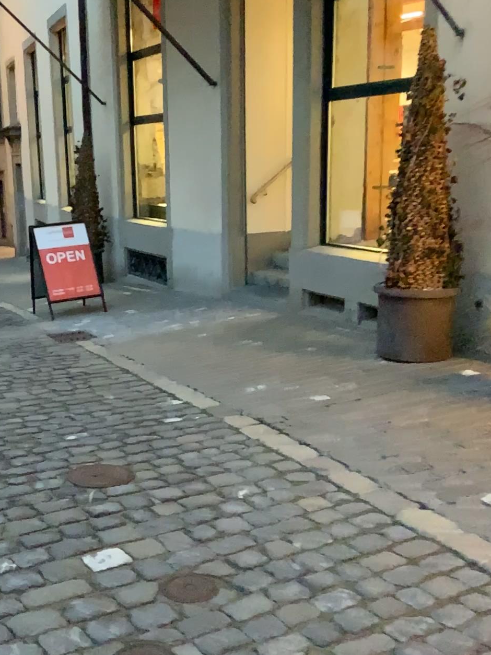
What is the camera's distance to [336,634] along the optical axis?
248cm

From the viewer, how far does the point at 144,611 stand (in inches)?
102

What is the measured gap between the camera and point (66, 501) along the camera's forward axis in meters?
3.43

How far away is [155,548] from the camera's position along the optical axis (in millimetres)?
3029

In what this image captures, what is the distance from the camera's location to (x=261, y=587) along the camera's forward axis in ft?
9.04

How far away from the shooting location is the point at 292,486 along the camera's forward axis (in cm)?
365

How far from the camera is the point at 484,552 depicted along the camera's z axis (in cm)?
298

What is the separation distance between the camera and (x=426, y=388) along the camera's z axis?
5.02m

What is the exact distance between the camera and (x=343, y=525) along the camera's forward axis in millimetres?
3239
